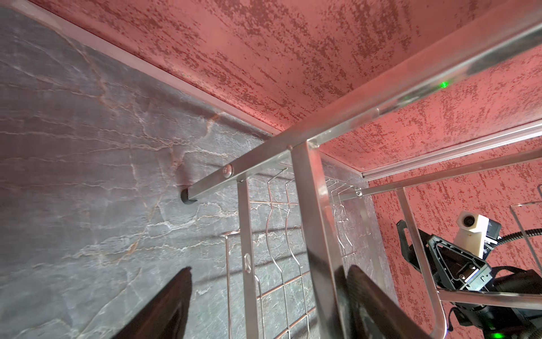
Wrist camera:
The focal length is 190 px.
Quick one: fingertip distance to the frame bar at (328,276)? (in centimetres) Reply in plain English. Around 2.9 cm, I'd say.
